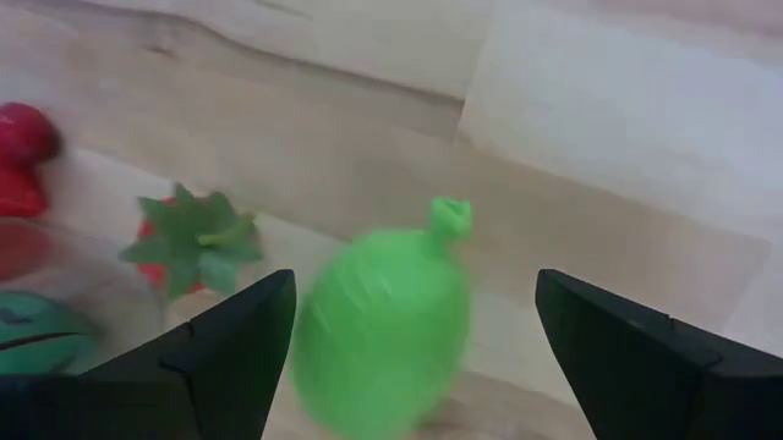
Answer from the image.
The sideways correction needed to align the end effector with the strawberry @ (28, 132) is 6 in left.
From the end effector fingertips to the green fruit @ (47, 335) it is 6 in.
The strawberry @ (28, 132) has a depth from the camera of 6 in.
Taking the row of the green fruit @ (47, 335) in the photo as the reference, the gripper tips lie above it.
